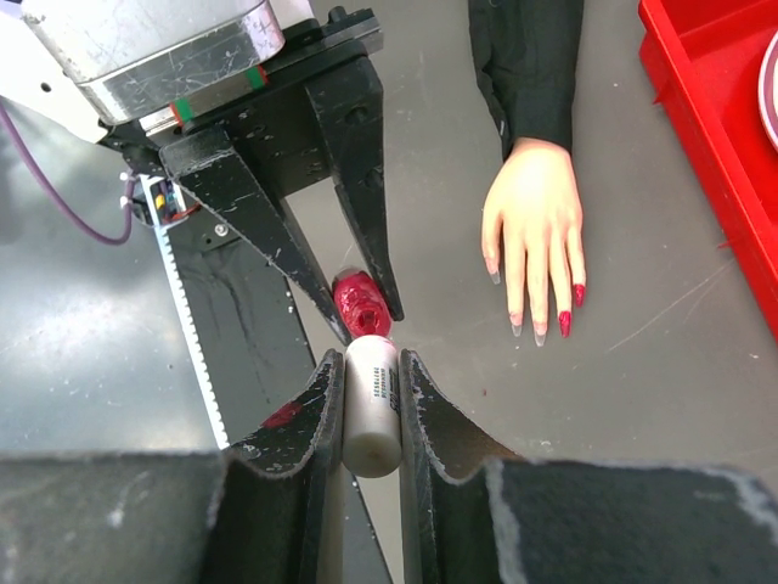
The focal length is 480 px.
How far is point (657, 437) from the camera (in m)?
0.415
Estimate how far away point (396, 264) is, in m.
0.482
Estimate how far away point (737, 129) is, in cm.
42.9
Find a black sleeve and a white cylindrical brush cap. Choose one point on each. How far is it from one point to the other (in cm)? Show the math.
Black sleeve: at (525, 41), depth ≈ 43.3 cm
White cylindrical brush cap: at (371, 416), depth ≈ 11.4 cm
Offset in the image plane ≈ 29.2 cm
Depth offset = 43.3 - 11.4 = 31.9 cm
Total distance = √(offset in the image plane² + depth offset²) = √(29.2² + 31.9²) = 43.2 cm
